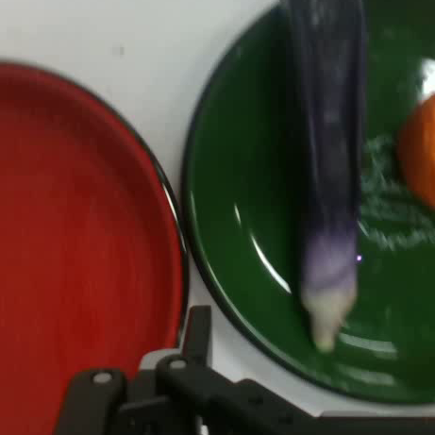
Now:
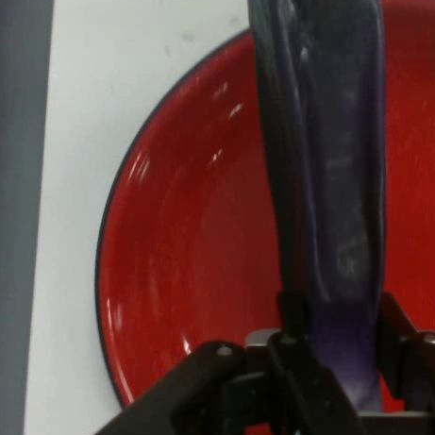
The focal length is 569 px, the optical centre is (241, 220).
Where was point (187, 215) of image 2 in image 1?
out of view
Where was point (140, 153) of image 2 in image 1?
out of view
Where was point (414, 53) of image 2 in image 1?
[27, 112]
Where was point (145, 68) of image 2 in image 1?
out of view
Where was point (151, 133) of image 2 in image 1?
out of view
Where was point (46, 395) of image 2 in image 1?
out of view
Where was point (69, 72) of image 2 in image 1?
out of view
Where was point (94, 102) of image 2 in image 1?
out of view
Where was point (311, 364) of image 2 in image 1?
on the gripper
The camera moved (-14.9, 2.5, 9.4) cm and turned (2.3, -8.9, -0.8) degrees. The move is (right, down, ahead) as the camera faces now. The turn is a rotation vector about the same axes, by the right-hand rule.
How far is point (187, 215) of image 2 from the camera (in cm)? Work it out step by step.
In image 1: out of view, so can't triangulate
Depth by eye: about 27.8 cm
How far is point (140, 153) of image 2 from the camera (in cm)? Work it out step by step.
In image 1: out of view, so can't triangulate
Depth by eye: about 26.2 cm
